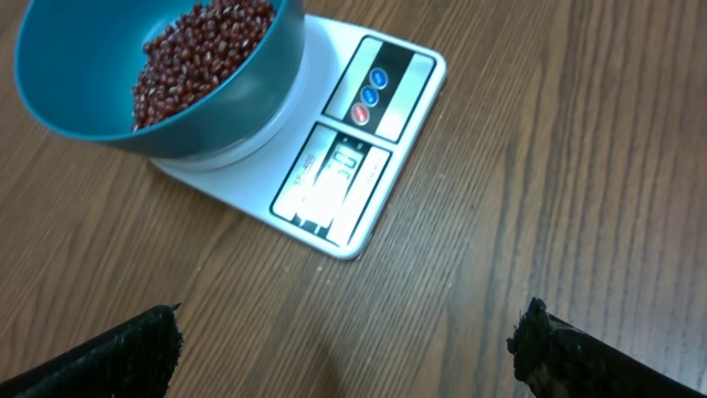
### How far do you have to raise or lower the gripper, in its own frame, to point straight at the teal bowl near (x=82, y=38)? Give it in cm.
Up by 6.5 centimeters

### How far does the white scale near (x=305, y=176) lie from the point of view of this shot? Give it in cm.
~22.9 centimeters

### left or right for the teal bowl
Left

